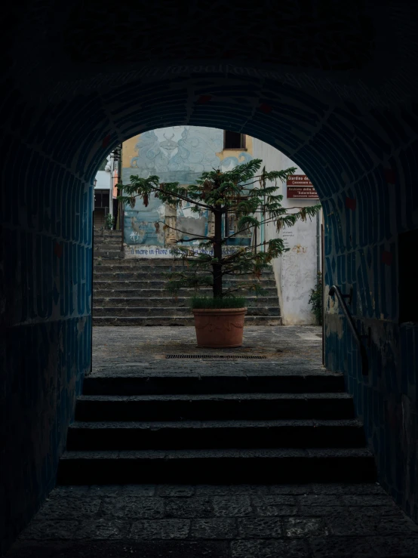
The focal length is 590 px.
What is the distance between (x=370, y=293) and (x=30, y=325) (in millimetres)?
2544

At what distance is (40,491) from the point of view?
3805mm

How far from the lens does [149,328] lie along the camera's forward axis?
11.3 m

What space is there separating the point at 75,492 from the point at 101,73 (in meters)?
2.86

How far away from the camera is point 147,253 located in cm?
1756

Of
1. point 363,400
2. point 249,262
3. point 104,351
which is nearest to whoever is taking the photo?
point 363,400

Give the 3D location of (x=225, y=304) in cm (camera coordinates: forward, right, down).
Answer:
(826, 23, 36)

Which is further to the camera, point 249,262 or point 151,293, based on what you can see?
point 151,293

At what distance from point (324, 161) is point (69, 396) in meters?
3.06

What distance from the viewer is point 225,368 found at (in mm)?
5727

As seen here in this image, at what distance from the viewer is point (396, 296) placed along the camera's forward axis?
12.9 ft

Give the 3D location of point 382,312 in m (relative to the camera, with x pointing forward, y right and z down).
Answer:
(4.27, 1.26, 0.24)

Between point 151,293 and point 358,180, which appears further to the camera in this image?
point 151,293

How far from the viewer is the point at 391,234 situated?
13.4 feet

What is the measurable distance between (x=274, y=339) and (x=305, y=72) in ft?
18.9

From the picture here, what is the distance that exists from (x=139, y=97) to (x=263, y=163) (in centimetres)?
1184

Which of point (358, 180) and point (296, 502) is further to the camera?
point (358, 180)

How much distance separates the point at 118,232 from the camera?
20531 millimetres

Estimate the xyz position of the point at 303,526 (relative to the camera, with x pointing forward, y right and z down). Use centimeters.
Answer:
(345, 56, 145)

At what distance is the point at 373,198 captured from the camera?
4.48 m

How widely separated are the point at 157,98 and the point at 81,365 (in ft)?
7.78

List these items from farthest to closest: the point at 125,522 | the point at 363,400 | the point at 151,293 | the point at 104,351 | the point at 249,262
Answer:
the point at 151,293
the point at 249,262
the point at 104,351
the point at 363,400
the point at 125,522

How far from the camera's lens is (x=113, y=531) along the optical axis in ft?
11.2
